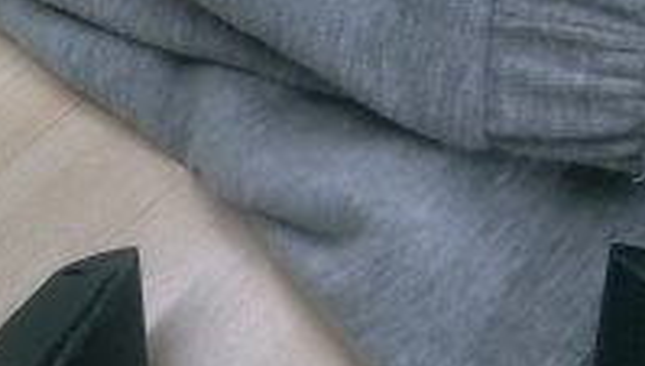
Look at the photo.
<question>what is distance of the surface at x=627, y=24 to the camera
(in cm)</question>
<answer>approximately 10.1cm</answer>
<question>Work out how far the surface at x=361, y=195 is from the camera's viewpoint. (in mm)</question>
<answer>approximately 108mm</answer>
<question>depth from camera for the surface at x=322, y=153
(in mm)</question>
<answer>approximately 114mm</answer>
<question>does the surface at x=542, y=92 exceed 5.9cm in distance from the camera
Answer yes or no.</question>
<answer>yes</answer>
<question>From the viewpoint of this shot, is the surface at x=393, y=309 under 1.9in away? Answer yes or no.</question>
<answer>no</answer>
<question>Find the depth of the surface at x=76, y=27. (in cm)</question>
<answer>approximately 12.7cm</answer>
